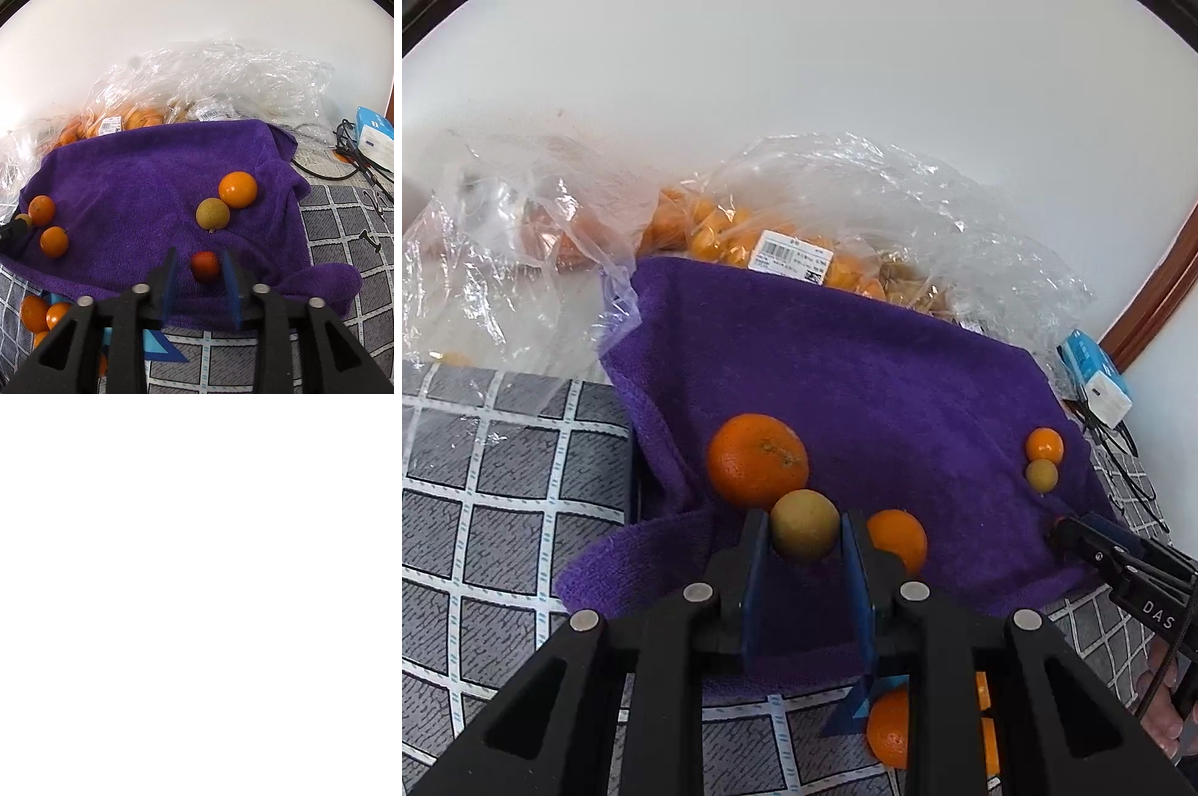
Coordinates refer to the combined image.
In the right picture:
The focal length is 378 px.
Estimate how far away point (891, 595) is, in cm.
7.8
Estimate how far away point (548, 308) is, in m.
0.15
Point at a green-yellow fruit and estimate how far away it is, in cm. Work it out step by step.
Pixel: (804, 524)
Edge pixels: (801, 489), (808, 560)
Span in pixels = sqrt((808 - 801)^2 + (560 - 489)^2) = 71 px
Actual span ≈ 2.3 cm
Depth = focal length * actual span / span in pixels = 378 * 2.3 / 71 = 12.2 cm
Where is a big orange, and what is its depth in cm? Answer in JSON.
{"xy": [758, 460], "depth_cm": 13.7}
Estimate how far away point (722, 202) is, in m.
0.25
